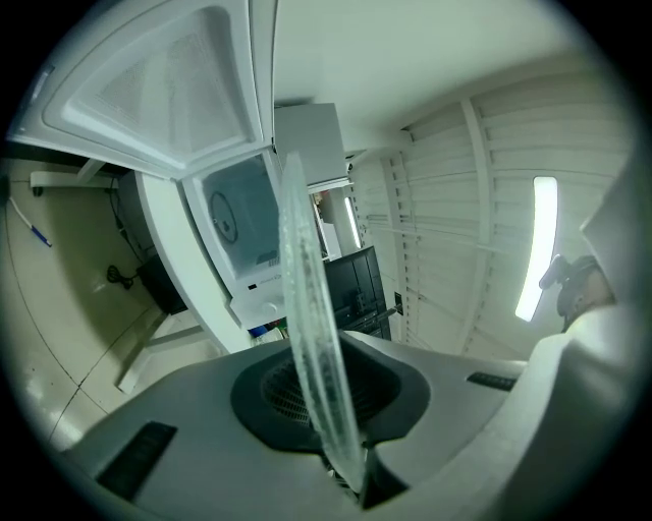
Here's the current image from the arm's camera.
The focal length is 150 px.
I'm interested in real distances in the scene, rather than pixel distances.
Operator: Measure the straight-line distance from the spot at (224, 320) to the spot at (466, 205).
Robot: 2.36 meters
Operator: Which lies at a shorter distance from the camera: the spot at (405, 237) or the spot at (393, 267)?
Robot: the spot at (405, 237)
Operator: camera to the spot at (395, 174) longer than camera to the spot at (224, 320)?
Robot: yes
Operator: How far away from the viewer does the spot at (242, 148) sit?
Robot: 0.26 meters
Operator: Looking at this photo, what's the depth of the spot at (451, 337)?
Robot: 2.19 meters
